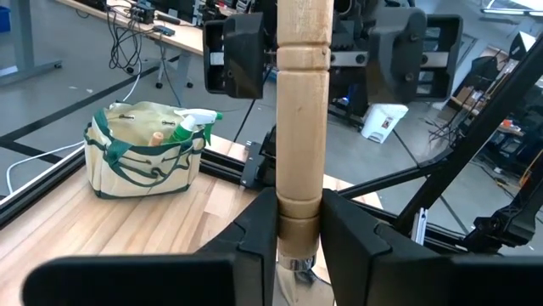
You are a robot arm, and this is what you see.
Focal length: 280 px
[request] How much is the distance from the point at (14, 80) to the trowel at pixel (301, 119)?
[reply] 9.4ft
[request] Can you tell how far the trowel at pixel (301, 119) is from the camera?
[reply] 0.3ft
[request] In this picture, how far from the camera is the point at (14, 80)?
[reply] 6.8ft
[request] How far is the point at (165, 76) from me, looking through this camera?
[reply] 10.2ft
